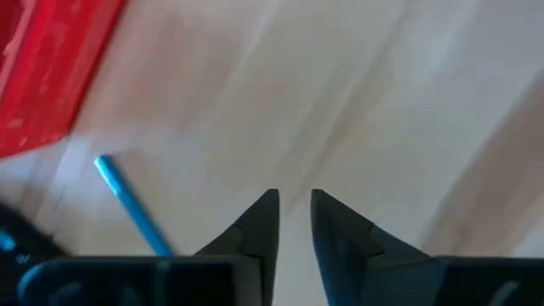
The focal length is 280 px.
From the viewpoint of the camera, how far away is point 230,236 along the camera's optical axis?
0.067 metres

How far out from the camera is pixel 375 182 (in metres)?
0.156

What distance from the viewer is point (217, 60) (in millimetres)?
168

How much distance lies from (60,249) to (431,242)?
0.827 ft

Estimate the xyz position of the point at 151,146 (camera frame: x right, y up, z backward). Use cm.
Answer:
(-8.1, 0.6, -18.2)

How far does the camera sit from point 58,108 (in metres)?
0.172

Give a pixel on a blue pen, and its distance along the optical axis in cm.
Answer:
[127, 204], 18.7 cm

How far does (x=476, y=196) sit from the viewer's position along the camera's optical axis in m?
0.146

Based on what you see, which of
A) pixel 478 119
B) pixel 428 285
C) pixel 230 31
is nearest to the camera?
pixel 428 285

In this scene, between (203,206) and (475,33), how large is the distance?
0.594 ft

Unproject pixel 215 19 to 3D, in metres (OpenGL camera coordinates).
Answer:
(-0.035, 0.082, -0.166)

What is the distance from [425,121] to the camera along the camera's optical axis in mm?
148

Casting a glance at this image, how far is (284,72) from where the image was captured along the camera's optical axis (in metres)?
0.161

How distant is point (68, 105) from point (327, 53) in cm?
16.8

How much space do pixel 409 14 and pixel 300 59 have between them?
2.41 inches

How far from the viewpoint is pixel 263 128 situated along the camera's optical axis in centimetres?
16.6

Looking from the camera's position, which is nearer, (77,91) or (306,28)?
(306,28)

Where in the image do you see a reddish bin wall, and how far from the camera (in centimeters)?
[42,76], 15.0 centimeters

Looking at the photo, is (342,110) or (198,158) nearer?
(342,110)
